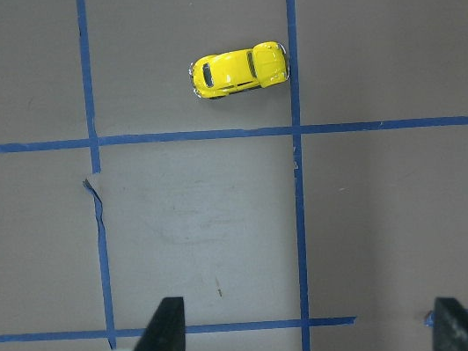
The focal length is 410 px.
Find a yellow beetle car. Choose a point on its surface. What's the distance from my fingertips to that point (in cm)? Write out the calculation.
Where the fingertips would meet: pixel (305, 306), depth ~ 16.0 cm
Yellow beetle car: pixel (217, 76), depth ~ 44.9 cm
Forward = object depth - fingertip depth = 44.9 - 16.0 = 28.9 cm
Right of the fingertips ~ -7.6 cm
Down from the fingertips ~ -15.0 cm
Distance = sqrt(forward**2 + right**2 + down**2) = sqrt(28.9**2 + (-7.6)**2 + (-15.0)**2) = 33.4 cm
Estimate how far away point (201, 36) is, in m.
0.478
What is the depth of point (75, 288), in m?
0.503
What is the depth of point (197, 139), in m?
0.489
